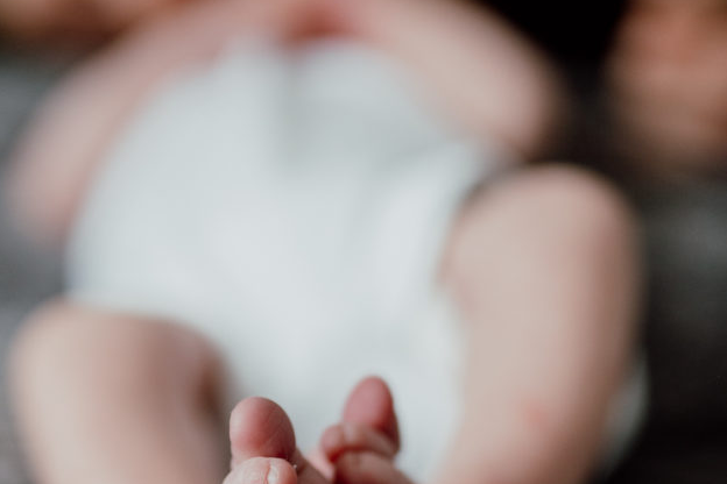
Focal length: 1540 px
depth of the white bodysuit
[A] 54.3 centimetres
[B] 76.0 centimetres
A
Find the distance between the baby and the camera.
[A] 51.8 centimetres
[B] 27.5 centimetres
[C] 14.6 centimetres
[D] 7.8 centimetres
A
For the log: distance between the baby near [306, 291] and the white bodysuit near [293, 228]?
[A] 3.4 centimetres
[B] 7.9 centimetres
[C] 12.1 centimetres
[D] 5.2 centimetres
A
